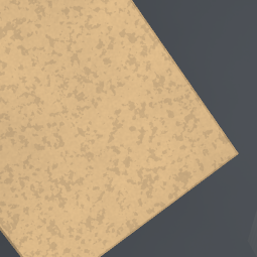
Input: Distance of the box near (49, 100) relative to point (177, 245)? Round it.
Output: It's about 7 cm.
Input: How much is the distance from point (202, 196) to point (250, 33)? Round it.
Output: It comes to 6 cm.
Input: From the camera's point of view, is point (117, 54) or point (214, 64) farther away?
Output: Point (214, 64) is deeper.
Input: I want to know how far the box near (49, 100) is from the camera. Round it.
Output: Roughly 10 cm.
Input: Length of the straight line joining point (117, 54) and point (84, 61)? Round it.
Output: approx 1 cm
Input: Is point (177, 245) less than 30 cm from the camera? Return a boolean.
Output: True
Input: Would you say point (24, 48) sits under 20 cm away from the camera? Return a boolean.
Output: True
